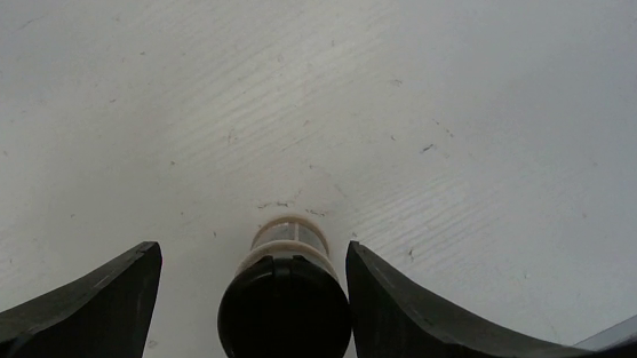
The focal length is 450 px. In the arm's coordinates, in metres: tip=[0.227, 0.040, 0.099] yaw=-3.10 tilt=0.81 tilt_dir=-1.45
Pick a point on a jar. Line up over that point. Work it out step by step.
Jar: pixel (284, 303)
Where the gripper would land: (252, 255)
Offset right in the image ~ 0.013 m
Offset up in the image ~ -0.010 m
Image right, in the arm's axes = (cos(yaw), sin(yaw)) = (cos(-3.10), sin(-3.10)) = (-0.999, -0.042)
Image up, in the arm's axes = (-sin(yaw), cos(yaw)) = (0.042, -0.999)
Move = offset right * image right + offset up * image up = 0.013 * (-0.999, -0.042) + (-0.010) * (0.042, -0.999) = (-0.013, 0.009) m
Target = tip + move = (0.227, 0.040) + (-0.013, 0.009) = (0.214, 0.049) m
Distance to move = sqrt((-0.013)**2 + 0.009**2) = 0.016 m
Lined up before moving (within 0.02 m)? 0.016 < 0.02, so yes
